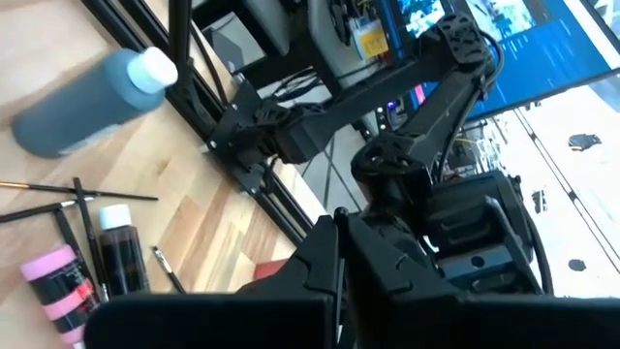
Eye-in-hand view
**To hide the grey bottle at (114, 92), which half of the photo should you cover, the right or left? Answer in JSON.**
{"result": "left"}

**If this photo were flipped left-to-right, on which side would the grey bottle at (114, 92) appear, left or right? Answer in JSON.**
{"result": "right"}

